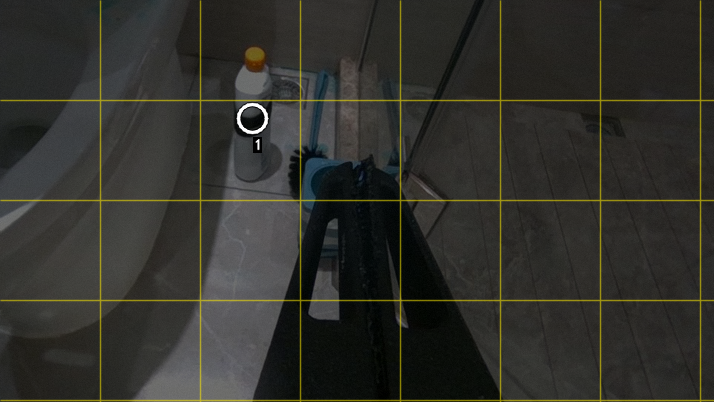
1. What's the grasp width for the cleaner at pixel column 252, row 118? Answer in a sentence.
A grasp on the cleaner at pixel column 252, row 118 requires a jaw opening of about 63 mm.
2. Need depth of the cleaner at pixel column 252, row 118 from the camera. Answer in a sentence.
The range from the camera to the cleaner at pixel column 252, row 118 is 795 mm.
